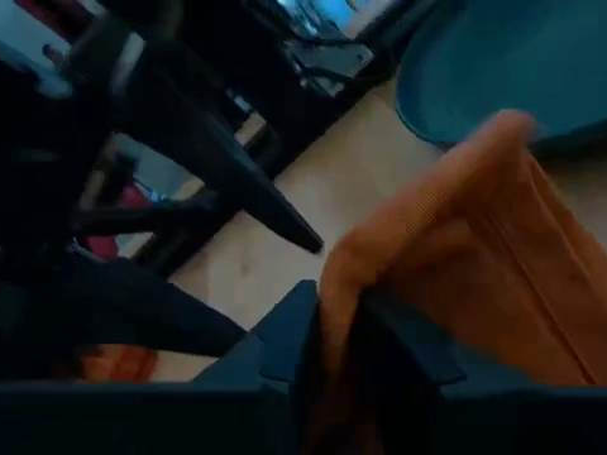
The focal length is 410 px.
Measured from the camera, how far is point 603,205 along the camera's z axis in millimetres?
179

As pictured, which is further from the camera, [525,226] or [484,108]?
[484,108]

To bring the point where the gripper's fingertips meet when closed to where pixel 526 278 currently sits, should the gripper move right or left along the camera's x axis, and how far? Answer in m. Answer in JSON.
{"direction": "right", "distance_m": 0.047}

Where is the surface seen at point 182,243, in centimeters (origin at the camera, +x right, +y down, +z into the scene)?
(-13.2, 1.7, 44.6)

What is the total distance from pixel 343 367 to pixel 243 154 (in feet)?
0.250

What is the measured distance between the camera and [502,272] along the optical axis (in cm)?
10.1

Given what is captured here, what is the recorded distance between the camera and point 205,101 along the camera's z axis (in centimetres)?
13.2

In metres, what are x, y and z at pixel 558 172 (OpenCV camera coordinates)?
(0.126, -0.027, 0.205)

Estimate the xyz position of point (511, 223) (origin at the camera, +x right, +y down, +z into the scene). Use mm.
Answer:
(50, -1, 100)

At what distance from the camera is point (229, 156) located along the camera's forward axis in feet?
0.420

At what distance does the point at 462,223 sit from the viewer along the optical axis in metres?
0.096

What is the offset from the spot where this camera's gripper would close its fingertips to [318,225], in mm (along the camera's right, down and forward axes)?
(2, -20, 203)

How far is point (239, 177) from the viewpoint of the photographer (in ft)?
0.426

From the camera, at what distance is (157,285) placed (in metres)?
0.163

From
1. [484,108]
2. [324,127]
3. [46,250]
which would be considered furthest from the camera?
[324,127]

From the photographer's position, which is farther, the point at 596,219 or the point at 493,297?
the point at 596,219

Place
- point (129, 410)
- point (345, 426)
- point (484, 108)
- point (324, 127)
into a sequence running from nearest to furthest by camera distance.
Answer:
point (129, 410) → point (345, 426) → point (484, 108) → point (324, 127)

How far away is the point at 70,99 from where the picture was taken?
120 mm

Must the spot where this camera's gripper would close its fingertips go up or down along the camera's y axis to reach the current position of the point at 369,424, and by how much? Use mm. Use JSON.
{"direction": "down", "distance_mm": 26}

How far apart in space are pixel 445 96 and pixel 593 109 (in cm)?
10.2

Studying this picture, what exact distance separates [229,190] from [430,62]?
244mm

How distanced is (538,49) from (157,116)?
0.253m

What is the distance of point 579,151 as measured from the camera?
0.204 m

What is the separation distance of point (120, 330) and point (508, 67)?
276mm

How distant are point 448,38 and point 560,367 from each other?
28.2 centimetres

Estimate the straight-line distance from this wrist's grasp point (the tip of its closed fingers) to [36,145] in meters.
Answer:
0.100

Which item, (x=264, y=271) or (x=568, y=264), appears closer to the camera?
(x=568, y=264)
